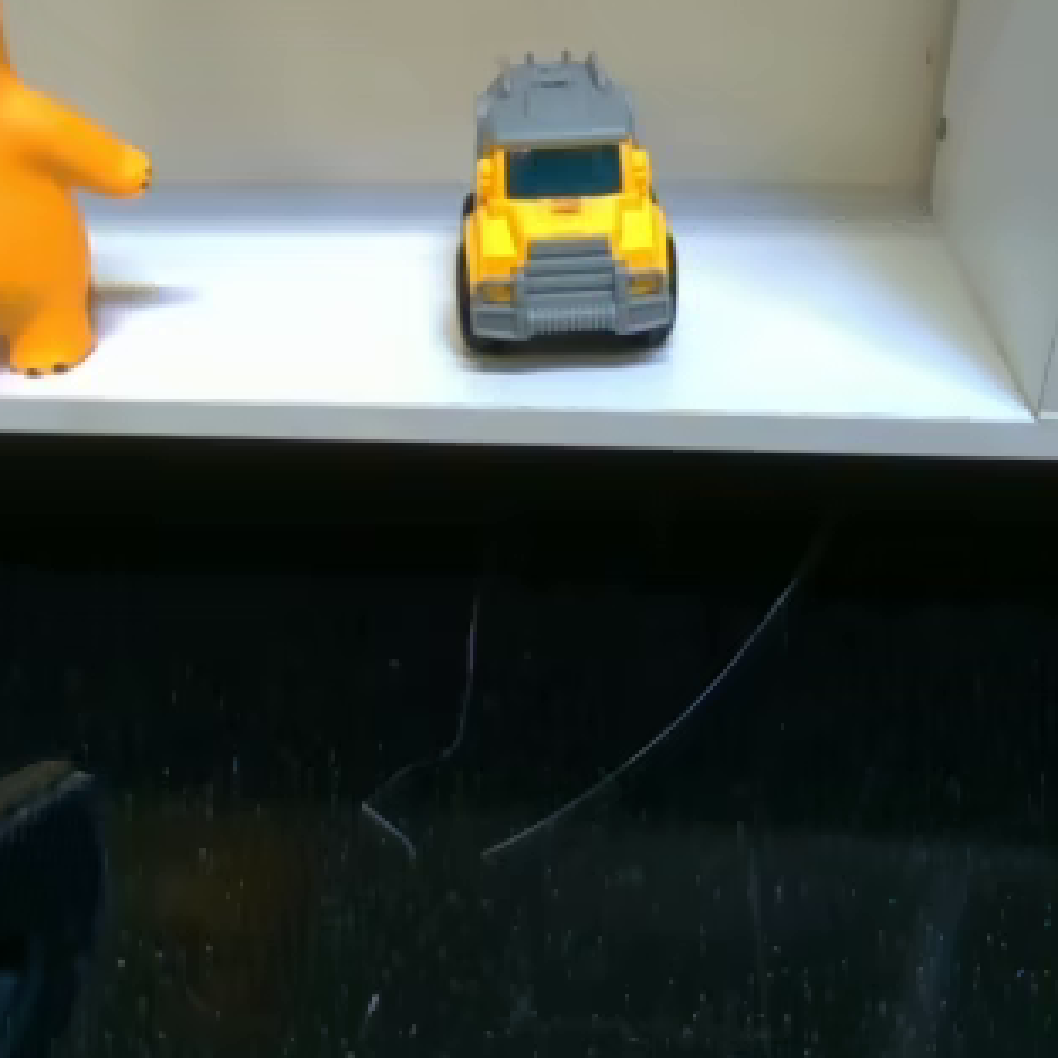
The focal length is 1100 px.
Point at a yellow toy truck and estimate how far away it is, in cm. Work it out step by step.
Position in the image: (566, 255)
Opposite edges: (465, 204), (658, 200)
Span in pixels = √((658 - 465)² + (204 - 200)²) = 193 px
True span ≈ 5.5 cm
Depth = focal length × true span / span in pixels = 1100 × 5.5 / 193 = 31.3 cm
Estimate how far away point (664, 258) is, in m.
0.299
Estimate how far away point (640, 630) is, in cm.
36.0
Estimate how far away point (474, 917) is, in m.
0.268
